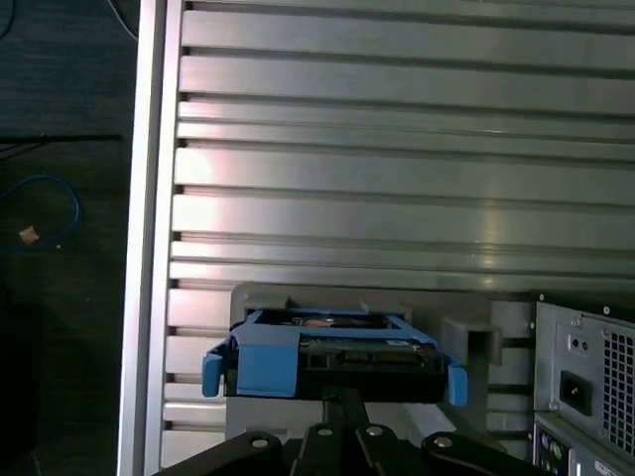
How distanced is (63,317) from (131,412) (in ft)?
3.251

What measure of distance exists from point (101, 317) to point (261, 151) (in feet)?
3.353

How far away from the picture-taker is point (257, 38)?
0.334m

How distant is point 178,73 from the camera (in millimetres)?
333

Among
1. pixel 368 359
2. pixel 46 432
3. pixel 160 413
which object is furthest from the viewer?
pixel 46 432

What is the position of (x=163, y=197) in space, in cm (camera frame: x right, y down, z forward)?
(-13.0, -3.8, 33.1)

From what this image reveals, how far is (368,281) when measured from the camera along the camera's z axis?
1.091 ft

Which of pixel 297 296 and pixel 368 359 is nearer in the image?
pixel 368 359

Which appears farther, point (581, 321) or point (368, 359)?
point (581, 321)

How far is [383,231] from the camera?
0.334 meters

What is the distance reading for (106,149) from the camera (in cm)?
114.5

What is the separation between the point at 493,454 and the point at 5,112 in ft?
4.895

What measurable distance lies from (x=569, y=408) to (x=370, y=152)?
257 millimetres

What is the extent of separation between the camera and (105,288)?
1.128 meters

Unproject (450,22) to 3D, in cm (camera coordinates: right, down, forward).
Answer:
(11.6, -19.1, 33.7)

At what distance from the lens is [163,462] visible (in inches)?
12.81

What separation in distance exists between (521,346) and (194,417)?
11.22 inches

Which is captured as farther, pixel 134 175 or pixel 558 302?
pixel 134 175

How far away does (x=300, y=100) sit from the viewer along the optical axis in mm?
335

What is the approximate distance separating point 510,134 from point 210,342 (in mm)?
313

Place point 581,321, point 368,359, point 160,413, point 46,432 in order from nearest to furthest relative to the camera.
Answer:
point 368,359, point 581,321, point 160,413, point 46,432

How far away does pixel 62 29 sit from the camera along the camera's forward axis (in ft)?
3.808

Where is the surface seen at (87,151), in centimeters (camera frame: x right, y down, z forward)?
(-67.6, -26.8, 114.4)
